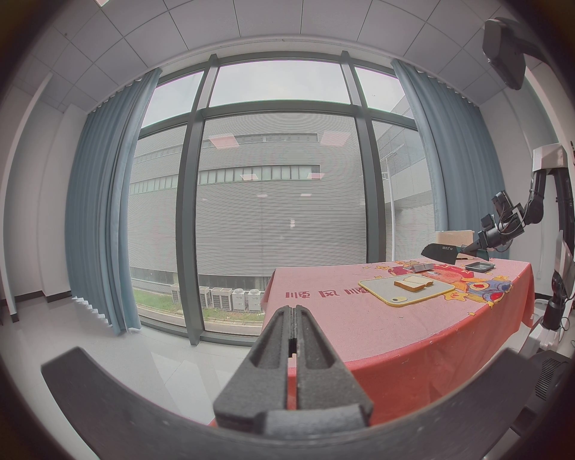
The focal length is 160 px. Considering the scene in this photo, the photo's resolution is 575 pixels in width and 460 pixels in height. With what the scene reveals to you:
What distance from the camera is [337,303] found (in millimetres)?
339

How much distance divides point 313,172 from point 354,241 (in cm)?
63.3

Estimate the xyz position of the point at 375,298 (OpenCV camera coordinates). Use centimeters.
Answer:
(22.2, 17.5, 34.1)

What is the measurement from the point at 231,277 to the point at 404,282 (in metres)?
1.14

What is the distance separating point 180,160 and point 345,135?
1.37 metres

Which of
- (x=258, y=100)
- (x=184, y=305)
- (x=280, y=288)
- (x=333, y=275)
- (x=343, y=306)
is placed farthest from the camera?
(x=258, y=100)

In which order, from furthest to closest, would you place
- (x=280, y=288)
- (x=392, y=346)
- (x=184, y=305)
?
1. (x=184, y=305)
2. (x=280, y=288)
3. (x=392, y=346)

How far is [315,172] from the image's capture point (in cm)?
118.1

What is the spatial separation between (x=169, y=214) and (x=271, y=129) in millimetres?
1119

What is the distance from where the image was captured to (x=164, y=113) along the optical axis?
3.659ft

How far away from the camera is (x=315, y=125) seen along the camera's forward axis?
46.55 inches

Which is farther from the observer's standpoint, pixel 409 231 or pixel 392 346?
pixel 409 231

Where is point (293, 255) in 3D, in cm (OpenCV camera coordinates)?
(4.9, 20.0, 117.9)

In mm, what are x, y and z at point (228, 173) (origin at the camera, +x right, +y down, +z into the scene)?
(-466, -447, 1179)

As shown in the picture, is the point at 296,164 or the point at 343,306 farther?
the point at 296,164

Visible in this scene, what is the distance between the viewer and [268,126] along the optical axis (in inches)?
46.41

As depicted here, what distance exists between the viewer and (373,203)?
1083 mm

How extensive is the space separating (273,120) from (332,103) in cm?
55.1

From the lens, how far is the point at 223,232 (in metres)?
1.18

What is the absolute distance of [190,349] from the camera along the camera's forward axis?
908 mm

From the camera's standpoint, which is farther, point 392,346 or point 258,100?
point 258,100

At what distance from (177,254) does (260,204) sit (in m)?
0.72

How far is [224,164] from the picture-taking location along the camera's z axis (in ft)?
3.87
